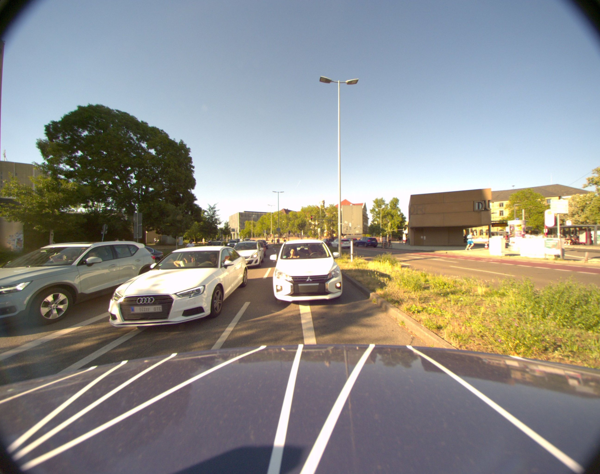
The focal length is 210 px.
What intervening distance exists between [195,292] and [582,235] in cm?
4791

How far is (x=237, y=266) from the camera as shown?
20.0ft

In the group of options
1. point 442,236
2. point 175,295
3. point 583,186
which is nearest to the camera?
point 175,295

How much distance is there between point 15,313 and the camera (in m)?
3.68

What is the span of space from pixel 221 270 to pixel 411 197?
1262 inches

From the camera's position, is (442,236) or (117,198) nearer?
(117,198)

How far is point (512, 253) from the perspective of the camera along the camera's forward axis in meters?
18.6

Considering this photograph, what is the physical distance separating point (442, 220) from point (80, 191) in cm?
3575

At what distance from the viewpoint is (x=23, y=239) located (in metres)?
13.3

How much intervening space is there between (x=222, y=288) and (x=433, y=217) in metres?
32.3

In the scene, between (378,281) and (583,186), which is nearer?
(378,281)

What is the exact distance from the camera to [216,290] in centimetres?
430

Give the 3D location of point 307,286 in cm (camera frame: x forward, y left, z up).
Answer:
(445, -13, -99)

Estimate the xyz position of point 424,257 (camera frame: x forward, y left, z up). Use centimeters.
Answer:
(1621, -951, -140)

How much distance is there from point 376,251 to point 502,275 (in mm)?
14615

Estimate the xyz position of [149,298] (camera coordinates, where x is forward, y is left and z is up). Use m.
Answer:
(3.53, 2.54, -0.99)

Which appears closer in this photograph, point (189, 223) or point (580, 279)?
point (580, 279)

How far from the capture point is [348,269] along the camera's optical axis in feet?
31.0

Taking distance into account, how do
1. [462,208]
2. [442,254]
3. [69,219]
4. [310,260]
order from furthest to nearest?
[462,208], [442,254], [69,219], [310,260]

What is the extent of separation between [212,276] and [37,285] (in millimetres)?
3199

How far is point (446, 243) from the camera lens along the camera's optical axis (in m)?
31.8

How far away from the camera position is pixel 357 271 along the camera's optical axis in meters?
9.06

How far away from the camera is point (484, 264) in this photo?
11.7 m
